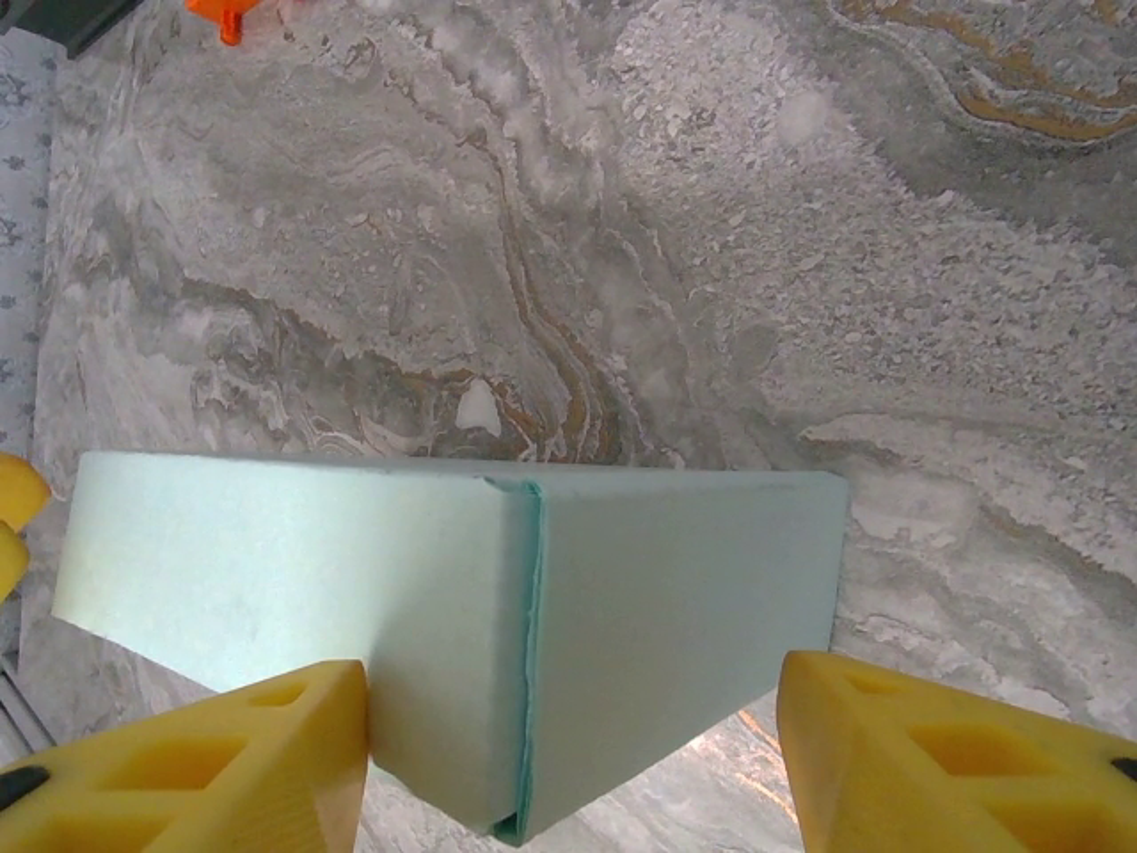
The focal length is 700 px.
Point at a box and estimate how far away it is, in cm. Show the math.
Location: (445, 605)
Edges: (443, 810), (453, 466)
Apparent size = √((453 - 443)² + (810 - 466)²) = 344 px
True size ≈ 4.2 cm
Distance = focal length × true size / apparent size = 700 × 4.2 / 344 = 8.5 cm
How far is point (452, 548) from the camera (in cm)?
8.6
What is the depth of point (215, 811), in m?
0.058
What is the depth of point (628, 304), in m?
0.193
